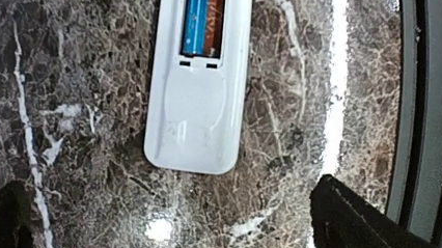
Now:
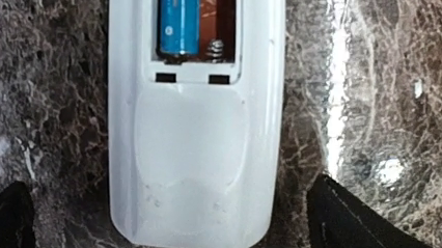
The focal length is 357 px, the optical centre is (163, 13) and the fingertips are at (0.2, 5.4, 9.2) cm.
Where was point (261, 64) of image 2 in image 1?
[234, 61]
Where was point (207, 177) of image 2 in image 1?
[201, 119]
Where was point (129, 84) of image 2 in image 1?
[164, 67]
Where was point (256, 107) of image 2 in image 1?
[230, 83]
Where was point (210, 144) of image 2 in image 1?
[204, 100]
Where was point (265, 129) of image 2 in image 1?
[233, 95]
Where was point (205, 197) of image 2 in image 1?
[200, 130]
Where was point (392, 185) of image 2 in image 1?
[319, 151]
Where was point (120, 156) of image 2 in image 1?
[155, 107]
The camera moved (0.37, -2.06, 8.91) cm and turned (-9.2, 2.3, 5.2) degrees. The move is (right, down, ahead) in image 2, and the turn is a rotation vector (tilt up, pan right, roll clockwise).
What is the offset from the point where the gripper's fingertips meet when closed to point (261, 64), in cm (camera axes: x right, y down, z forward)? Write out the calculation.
Match in image 1: (234, 61)
Lens distortion: small
With the camera's turn undone = (234, 61) rotated by (9.2, -2.3, -5.2) degrees = (220, -3)
Shift in y = -3 − 64 = -67 px
Pixels from centre = -3 − 13 = -16 px
Depth = (focal length × move down − pixels from centre × move ahead) ÷ shift = (357 × (-2.06) − (-16) × 8.91) ÷ (-67) = (-735.42 − (-142.56)) ÷ (-67) = -592.86 ÷ (-67) = 8.8 cm
Right of the camera = (x − centre x) × depth ÷ focal length = (261 − 163) × 8.8 ÷ 357 = 2.4 cm
Down from the camera = (y − centre y) × depth ÷ focal length = (64 − 13) × 8.8 ÷ 357 = 1.3 cm
Offset = (right, down, depth) − fingertips = (2.4, 1.3, 8.8) − (0.2, 5.4, 9.2) = (2.2, -4.1, -0.4) cm
Between the fingers? no
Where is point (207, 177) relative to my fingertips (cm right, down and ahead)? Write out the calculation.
Match in image 1: (201, 119)
Lens distortion: noticeable, but triangulation still works here
With the camera's turn undone = (201, 119) rotated by (9.2, -2.3, -5.2) degrees = (192, 56)
Shift in y = 56 − 177 = -121 px
Pixels from centre = 56 − 13 = 43 px
Depth = (focal length × move down − pixels from centre × move ahead) ÷ shift = (357 × (-2.06) − 43 × 8.91) ÷ (-121) = (-735.42 − 383.13) ÷ (-121) = -1118.55 ÷ (-121) = 9.2 cm
Right of the camera ≈ 1.2 cm
Down from the camera ≈ 4.6 cm
Offset = (right, down, depth) − fingertips = (1.2, 4.6, 9.2) − (0.2, 5.4, 9.2) = (1.0, -0.8, 0.0) cm
Between the fingers? yes
